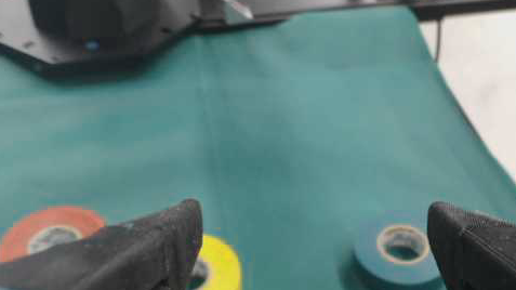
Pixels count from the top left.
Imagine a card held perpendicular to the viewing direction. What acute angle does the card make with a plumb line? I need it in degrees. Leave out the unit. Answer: 40
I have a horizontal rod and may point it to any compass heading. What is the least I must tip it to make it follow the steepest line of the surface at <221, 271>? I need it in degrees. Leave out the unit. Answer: 1
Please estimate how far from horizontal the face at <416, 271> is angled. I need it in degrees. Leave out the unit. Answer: 1
